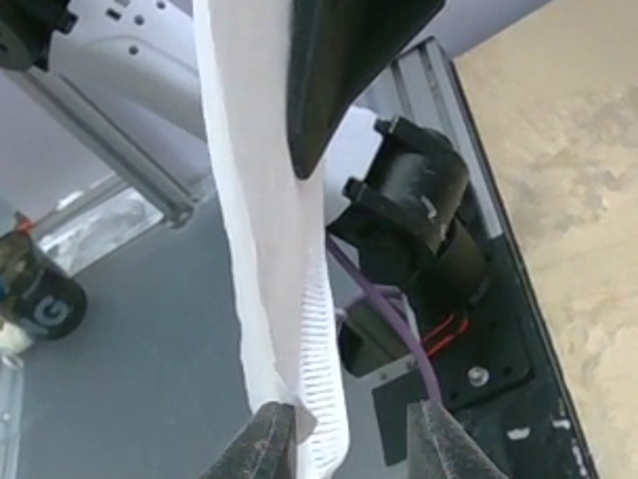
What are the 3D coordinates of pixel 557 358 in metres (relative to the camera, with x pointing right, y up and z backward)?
(0.157, -0.078, -0.589)

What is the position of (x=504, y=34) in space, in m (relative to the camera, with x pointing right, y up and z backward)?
(0.165, 0.179, -0.816)

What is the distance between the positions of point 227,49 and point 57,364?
2.608ft

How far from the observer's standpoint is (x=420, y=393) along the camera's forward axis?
62.5 cm

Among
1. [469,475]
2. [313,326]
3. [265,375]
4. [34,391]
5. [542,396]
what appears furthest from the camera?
[34,391]

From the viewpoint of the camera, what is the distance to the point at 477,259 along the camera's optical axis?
636 millimetres

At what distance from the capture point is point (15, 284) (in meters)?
0.89

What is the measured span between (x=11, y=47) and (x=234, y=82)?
0.39 metres

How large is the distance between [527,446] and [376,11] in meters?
0.40

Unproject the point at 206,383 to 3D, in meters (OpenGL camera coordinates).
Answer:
(-0.093, -0.121, -0.760)

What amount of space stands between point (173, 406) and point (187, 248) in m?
0.18

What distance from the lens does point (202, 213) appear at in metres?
0.91

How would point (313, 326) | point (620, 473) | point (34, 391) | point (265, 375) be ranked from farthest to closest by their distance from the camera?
1. point (34, 391)
2. point (620, 473)
3. point (313, 326)
4. point (265, 375)

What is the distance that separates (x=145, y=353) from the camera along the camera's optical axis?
2.733 ft

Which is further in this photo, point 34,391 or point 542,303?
point 34,391

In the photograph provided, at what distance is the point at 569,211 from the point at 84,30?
0.35m

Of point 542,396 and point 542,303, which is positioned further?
point 542,303

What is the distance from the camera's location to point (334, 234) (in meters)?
0.58

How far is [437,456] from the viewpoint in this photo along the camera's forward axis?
0.11 m

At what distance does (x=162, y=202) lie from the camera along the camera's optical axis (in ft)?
2.99

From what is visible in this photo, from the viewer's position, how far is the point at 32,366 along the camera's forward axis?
0.93m

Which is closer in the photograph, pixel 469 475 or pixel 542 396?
pixel 469 475

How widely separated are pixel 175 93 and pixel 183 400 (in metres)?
0.32
